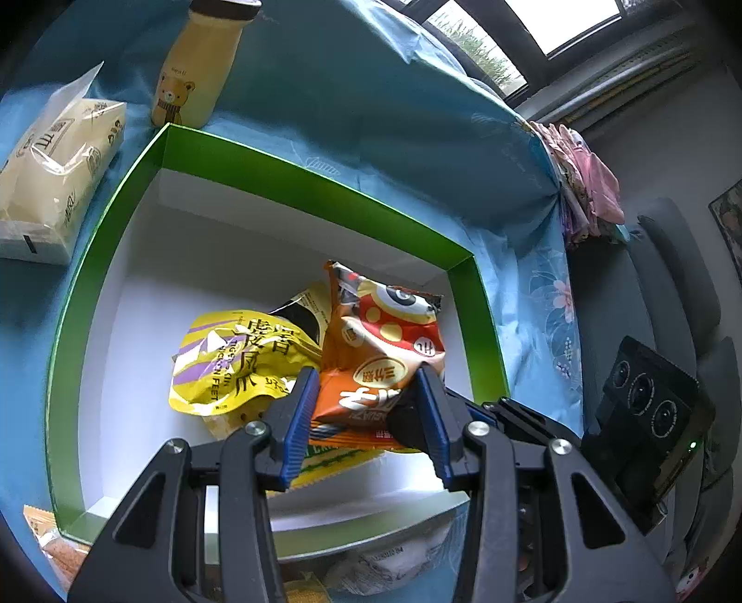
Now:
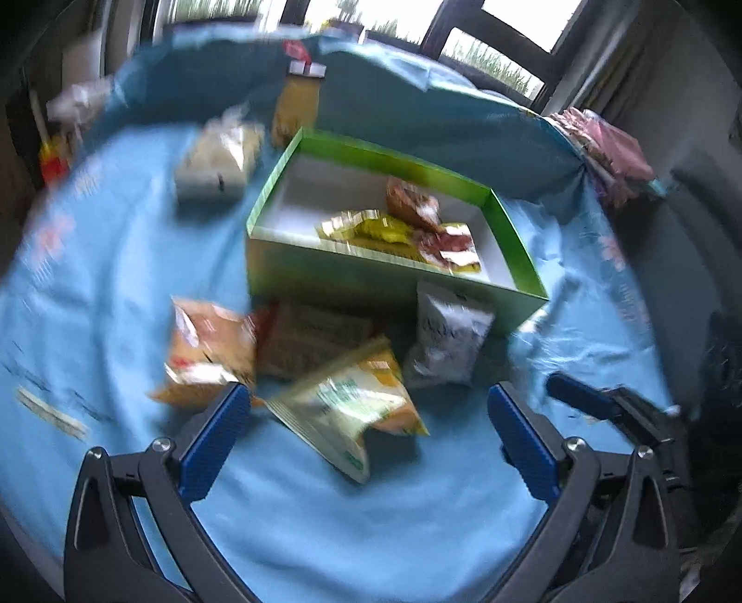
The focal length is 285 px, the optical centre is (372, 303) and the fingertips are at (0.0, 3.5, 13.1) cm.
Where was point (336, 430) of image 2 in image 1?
out of view
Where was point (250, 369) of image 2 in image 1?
out of view
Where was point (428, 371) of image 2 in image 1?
[361, 593]
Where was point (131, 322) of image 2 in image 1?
out of view
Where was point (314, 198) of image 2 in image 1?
[183, 259]
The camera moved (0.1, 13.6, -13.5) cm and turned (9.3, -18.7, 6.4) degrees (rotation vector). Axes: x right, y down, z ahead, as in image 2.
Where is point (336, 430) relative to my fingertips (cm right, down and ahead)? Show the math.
Same point in image 1: out of view, so can't triangulate
Estimated depth ≈ 16.3 cm
Right of the camera ≈ -2.2 cm
Down from the camera ≈ 7.8 cm
From the fingertips = (right, down, depth) - fingertips = (-2.2, 7.8, 16.3) - (0.0, 3.5, 13.1) = (-2.2, 4.3, 3.2) cm
If I closed now, would that point be between the fingertips? no
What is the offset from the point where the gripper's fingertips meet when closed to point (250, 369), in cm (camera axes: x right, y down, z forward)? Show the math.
Same point in image 1: out of view, so can't triangulate
Estimated depth ≈ 16.7 cm
Right of the camera ≈ -7.8 cm
Down from the camera ≈ 4.2 cm
From the fingertips = (right, down, depth) - fingertips = (-7.8, 4.2, 16.7) - (0.0, 3.5, 13.1) = (-7.8, 0.7, 3.6) cm
If I closed now, would that point be between the fingertips? no
